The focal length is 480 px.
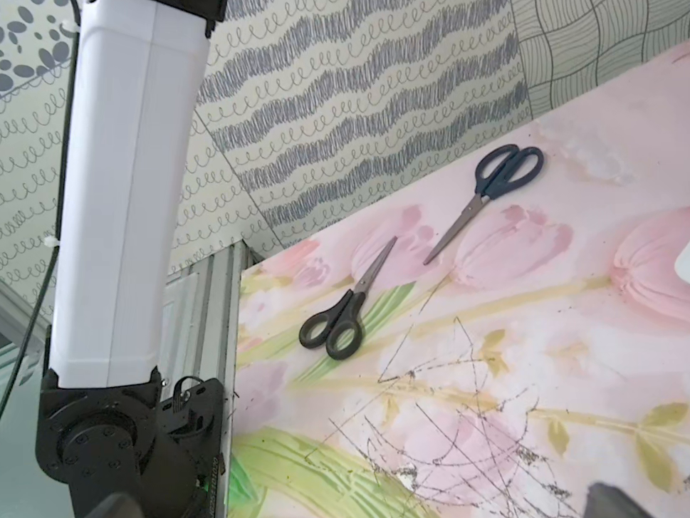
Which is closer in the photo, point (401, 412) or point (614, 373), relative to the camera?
point (614, 373)

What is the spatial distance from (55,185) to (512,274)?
49.7 centimetres

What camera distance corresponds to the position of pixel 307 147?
1.839 ft

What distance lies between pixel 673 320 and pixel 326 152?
15.22 inches

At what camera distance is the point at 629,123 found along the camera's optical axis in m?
0.445

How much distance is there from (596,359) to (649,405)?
0.131 ft

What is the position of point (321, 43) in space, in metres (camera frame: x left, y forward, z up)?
(0.024, 0.498, 0.212)

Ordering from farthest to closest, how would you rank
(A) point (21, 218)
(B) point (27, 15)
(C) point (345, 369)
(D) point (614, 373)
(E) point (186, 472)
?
(A) point (21, 218) → (B) point (27, 15) → (C) point (345, 369) → (E) point (186, 472) → (D) point (614, 373)

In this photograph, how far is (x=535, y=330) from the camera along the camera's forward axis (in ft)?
1.128

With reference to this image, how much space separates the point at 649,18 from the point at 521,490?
52.8 cm

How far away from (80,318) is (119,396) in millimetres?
52

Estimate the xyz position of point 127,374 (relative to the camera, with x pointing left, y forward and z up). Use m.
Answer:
(0.131, 0.293, -0.064)

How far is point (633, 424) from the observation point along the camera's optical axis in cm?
27.5

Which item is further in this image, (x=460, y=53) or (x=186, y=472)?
(x=460, y=53)

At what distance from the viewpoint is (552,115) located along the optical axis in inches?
20.06

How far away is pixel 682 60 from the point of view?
47.3 cm

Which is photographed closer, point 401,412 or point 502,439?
point 502,439

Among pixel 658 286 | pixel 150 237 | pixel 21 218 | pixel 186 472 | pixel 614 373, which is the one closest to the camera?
pixel 150 237

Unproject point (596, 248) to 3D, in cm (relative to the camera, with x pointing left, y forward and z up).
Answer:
(-19.7, 36.7, 0.8)

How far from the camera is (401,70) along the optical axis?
1.729ft

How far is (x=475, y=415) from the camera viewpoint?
1.054 feet

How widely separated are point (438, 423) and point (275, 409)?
5.69 inches

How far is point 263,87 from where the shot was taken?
1.688 ft
